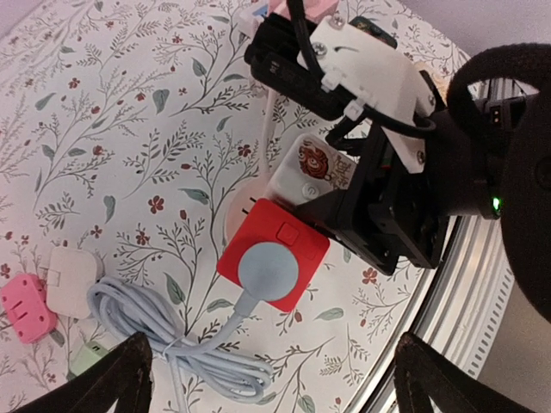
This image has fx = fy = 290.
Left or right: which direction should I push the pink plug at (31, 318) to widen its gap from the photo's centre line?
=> left
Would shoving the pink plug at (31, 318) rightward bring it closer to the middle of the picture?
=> yes
